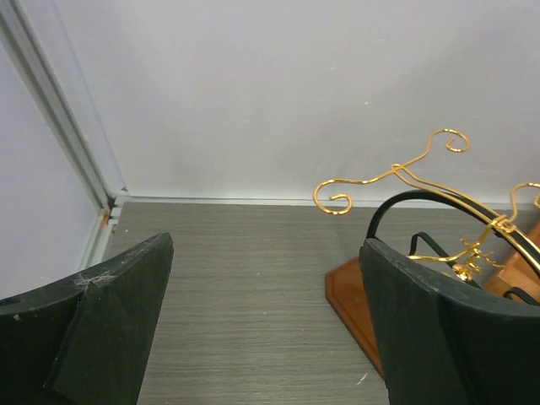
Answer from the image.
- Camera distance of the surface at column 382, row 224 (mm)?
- 670 millimeters
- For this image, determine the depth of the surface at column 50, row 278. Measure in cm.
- 52.2 centimeters
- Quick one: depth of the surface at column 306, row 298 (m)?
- 0.563 meters
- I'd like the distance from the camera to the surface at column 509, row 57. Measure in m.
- 0.479 meters
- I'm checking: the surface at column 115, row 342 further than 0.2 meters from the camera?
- No
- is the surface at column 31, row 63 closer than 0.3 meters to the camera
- No
